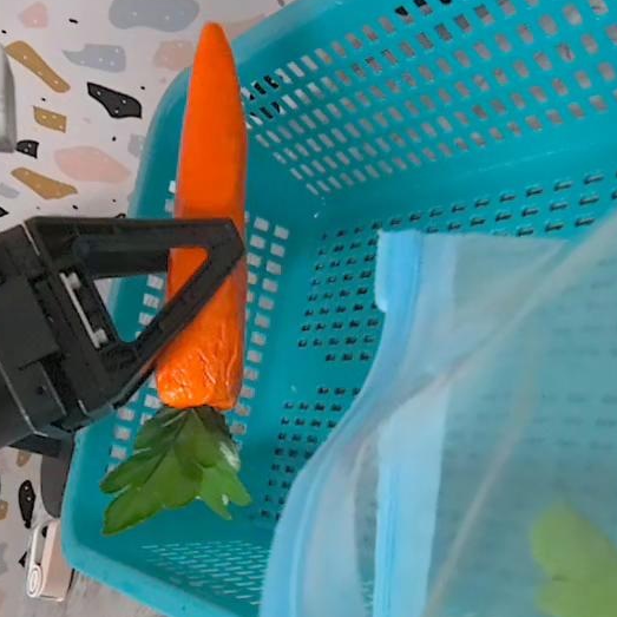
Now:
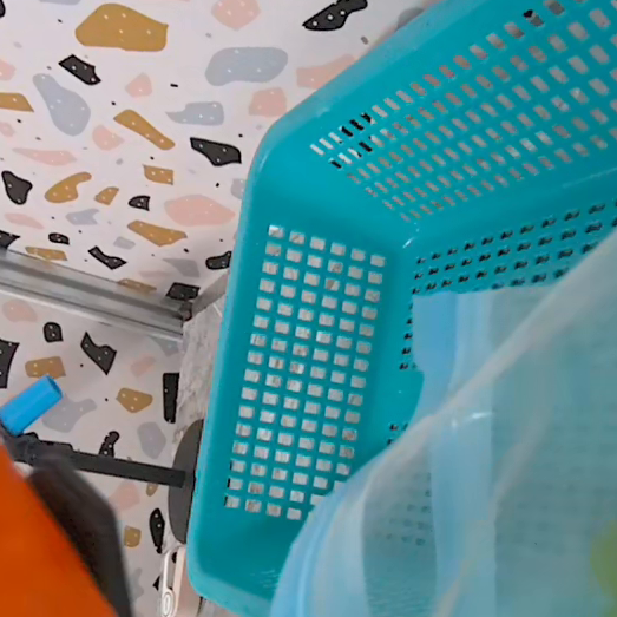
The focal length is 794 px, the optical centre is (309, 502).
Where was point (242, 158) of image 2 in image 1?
[142, 113]
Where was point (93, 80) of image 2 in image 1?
out of view
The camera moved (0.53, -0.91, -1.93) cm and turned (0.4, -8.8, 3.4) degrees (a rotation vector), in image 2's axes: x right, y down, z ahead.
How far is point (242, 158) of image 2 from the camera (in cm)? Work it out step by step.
Same point in image 1: (142, 113)
Lens distortion: small, but non-square pixels can throw off triangulation
Depth by eye ≈ 63.1 cm
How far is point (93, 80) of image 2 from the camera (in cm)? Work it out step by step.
Same point in image 1: out of view, so can't triangulate
Depth by eye ≈ 56.0 cm
